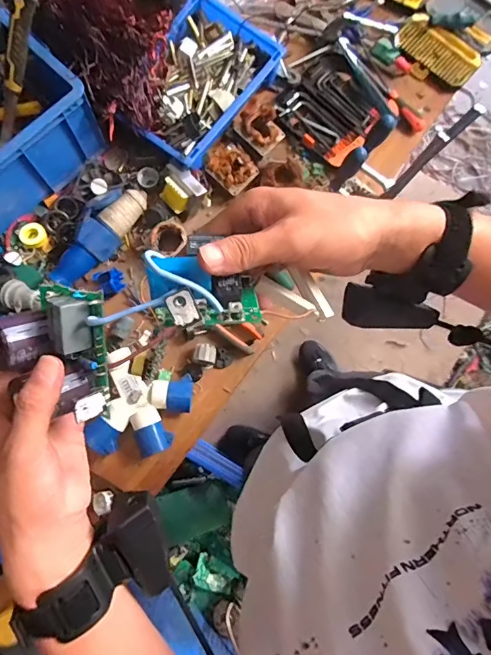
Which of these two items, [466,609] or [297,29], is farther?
[297,29]

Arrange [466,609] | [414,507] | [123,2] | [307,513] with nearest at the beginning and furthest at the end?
[466,609] → [414,507] → [307,513] → [123,2]

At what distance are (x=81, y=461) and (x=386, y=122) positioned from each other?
2.287ft

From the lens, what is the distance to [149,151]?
82.8cm

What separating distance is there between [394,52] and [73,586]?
108.5 centimetres

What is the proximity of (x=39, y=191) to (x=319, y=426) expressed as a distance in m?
0.680

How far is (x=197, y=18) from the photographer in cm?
82.3

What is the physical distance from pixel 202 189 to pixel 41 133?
0.954 ft

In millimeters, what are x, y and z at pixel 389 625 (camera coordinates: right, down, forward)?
(86, 179, 269)

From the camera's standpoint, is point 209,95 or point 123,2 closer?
point 123,2

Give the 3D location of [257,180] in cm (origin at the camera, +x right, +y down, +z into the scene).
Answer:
(2.1, -29.7, 83.7)

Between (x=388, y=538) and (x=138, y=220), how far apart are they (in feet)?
2.295

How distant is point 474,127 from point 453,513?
198.5 cm

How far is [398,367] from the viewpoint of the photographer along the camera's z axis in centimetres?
153.6

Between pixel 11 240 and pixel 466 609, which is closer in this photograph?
pixel 466 609

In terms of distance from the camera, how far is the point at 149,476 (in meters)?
0.759

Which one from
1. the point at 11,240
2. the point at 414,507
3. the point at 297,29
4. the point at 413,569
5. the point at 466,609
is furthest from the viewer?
the point at 297,29

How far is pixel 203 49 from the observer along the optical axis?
81.0 centimetres

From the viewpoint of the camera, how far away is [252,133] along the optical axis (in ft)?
2.712

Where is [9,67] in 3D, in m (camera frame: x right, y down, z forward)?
(-0.406, -0.447, 0.687)

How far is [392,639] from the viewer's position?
0.260 metres

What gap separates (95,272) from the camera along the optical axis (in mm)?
817

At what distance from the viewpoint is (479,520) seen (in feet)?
0.924
